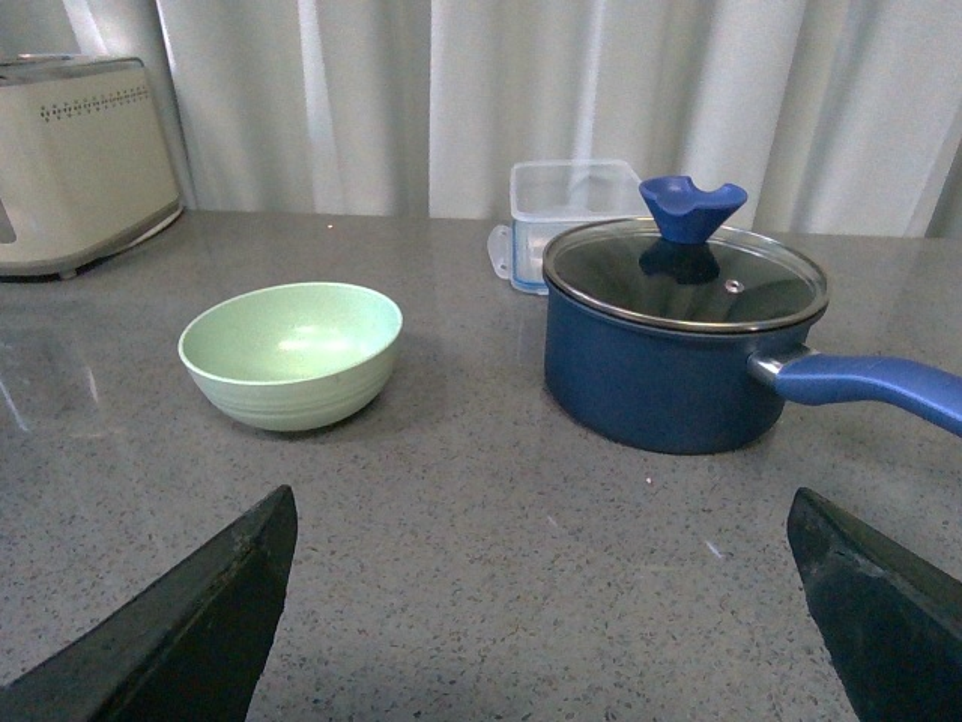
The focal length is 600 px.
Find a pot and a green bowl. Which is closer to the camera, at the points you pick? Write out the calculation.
Pot: at (677, 352), depth ≈ 30.9 cm
Green bowl: at (290, 352), depth ≈ 42.3 cm
Depths: 30.9 < 42.3
Closer: pot
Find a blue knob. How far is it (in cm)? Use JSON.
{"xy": [693, 209], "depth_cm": 33.1}
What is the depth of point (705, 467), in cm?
34.0
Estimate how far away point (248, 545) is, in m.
0.082
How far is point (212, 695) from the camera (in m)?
0.075
